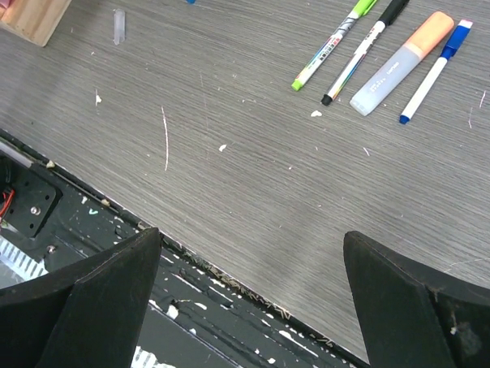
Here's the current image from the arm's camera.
Forward gap along the gripper's axis between gripper tips and the orange-capped highlighter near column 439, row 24?
(A) 23.3 centimetres
(B) 11.2 centimetres
A

Forward gap along the gripper's axis between gripper tips and the green-ended pen near column 311, row 67?
(A) 44.6 centimetres
(B) 23.6 centimetres
(C) 12.5 centimetres
(D) 84.3 centimetres
B

Forward gap along the gripper's axis between gripper tips and the blue-ended pen near column 462, row 30?
(A) 22.7 centimetres
(B) 39.8 centimetres
A

how far left-right is the green-ended pen near column 311, row 67 relative to the hand
(A) right 6.0 centimetres
(B) left 6.0 centimetres
A

